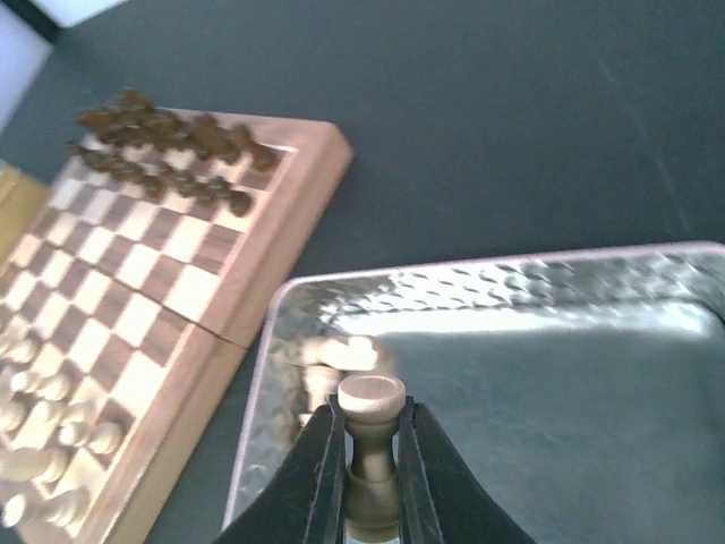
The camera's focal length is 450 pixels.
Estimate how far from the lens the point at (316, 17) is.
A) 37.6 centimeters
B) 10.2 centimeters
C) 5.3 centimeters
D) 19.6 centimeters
A
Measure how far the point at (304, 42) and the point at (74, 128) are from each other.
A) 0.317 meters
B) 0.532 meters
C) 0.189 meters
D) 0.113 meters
A
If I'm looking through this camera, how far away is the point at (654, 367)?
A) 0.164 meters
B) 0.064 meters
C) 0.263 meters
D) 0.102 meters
A
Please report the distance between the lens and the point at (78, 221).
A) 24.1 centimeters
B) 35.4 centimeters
B
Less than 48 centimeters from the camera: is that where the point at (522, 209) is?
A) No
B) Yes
B
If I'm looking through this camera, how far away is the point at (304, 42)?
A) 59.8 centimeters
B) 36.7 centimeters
B
